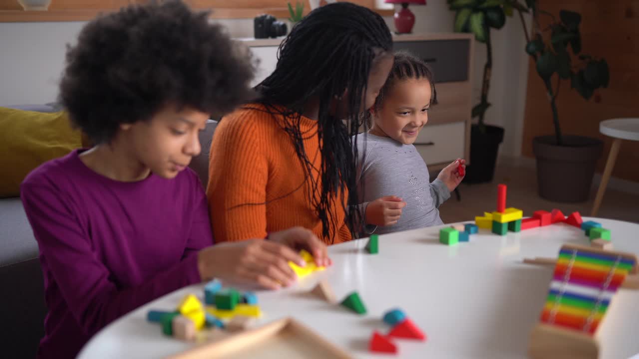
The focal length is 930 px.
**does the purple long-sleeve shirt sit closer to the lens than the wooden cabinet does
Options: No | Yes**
Yes

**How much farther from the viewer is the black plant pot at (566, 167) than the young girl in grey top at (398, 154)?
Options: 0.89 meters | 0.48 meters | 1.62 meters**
1.62 meters

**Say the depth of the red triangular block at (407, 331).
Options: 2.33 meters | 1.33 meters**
1.33 meters

